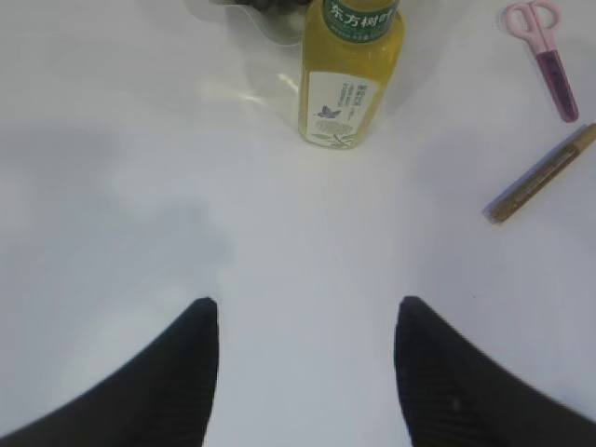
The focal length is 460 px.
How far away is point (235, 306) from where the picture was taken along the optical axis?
14.47 inches

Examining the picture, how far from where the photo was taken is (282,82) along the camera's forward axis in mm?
413

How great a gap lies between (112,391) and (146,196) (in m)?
0.327

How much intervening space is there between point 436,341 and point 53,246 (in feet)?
1.183

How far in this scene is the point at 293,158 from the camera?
1.302 feet

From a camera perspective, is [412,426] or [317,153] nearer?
[412,426]

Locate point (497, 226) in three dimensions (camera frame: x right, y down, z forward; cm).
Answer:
(16.8, 1.5, 38.9)

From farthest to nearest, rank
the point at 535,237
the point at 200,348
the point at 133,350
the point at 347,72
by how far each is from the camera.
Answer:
the point at 535,237 > the point at 133,350 > the point at 347,72 > the point at 200,348

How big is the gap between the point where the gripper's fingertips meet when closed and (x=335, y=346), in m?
0.256

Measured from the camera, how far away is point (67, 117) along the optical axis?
0.399 meters

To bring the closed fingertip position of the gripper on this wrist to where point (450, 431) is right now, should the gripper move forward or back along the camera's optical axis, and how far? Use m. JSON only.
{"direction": "back", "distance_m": 0.037}

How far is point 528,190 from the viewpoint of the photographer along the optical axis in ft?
1.267

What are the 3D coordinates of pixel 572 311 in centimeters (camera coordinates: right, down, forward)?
(22.2, 8.4, 37.5)

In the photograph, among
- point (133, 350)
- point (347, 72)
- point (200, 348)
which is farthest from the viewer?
point (133, 350)

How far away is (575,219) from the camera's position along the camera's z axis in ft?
1.288

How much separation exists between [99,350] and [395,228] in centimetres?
25.5

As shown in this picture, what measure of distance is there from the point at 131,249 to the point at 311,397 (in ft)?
0.608

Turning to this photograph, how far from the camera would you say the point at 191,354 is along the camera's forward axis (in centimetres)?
9.2

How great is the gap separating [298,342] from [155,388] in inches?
11.70

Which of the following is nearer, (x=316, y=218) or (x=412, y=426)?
(x=412, y=426)

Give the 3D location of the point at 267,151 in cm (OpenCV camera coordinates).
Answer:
(-2.7, -5.0, 39.8)

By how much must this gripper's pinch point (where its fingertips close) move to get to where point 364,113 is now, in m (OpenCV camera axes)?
(0.044, -0.099, 0.202)

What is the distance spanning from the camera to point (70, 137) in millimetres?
395

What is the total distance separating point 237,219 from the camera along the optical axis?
1.257 feet

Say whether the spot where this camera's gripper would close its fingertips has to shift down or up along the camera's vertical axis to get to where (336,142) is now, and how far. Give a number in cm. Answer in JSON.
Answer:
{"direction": "up", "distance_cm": 8.7}

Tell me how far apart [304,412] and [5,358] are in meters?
0.233

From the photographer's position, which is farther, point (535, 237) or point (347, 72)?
point (535, 237)
